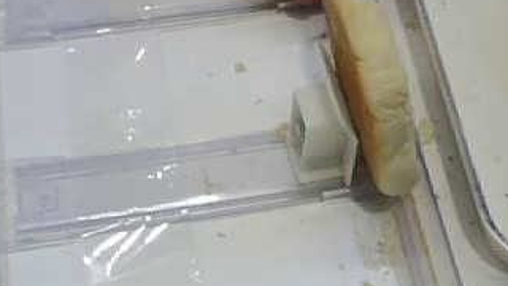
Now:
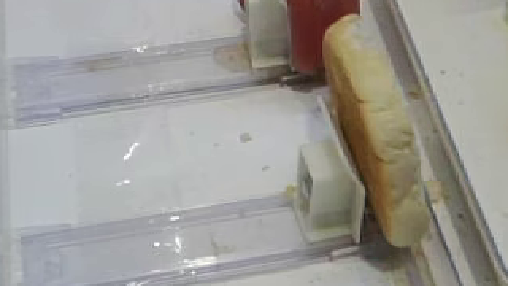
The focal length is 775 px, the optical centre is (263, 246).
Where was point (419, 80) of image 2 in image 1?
[418, 13]
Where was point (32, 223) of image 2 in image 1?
[26, 153]
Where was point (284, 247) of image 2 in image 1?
[276, 186]
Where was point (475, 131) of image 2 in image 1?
[472, 68]
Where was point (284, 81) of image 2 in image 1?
[281, 8]
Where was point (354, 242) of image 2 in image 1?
[345, 185]
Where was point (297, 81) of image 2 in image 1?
[294, 8]
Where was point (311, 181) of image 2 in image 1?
[305, 127]
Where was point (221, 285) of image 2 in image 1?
[213, 223]
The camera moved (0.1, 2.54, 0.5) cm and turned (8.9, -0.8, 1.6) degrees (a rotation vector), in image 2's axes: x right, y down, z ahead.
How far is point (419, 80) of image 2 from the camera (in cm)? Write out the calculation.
Match in image 1: (418, 13)
Lens distortion: small
Without the rotation = (418, 13) rotated by (-8.9, 0.8, -1.6) degrees = (419, 135)
Disparity in y = 135 − 80 = 55 px
Pixels from centre = 135 − 246 = -111 px
Depth = (focal length × move down − pixels from centre × move ahead) / disparity = (775 × 2.54 − (-111) × 0.5) / 55 = (1968.5 − (-55.5)) / 55 = 2024 / 55 = 36.8 cm
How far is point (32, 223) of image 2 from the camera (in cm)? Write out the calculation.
Match in image 1: (26, 153)
Lens distortion: small
Without the rotation = (26, 153) rotated by (-8.9, 0.8, -1.6) degrees = (38, 280)
Disparity in y = 280 − 223 = 57 px
Pixels from centre = 280 − 246 = 34 px
Depth = (focal length × move down − pixels from centre × move ahead) / disparity = (775 × 2.54 − 34 × 0.5) / 57 = (1968.5 − 17) / 57 = 1951.5 / 57 = 34.2 cm
